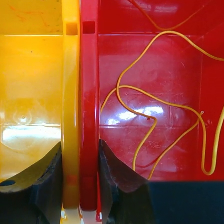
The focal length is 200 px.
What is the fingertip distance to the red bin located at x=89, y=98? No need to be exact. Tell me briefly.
Distance is 5 cm.

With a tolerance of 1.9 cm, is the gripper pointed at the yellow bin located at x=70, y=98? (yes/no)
no

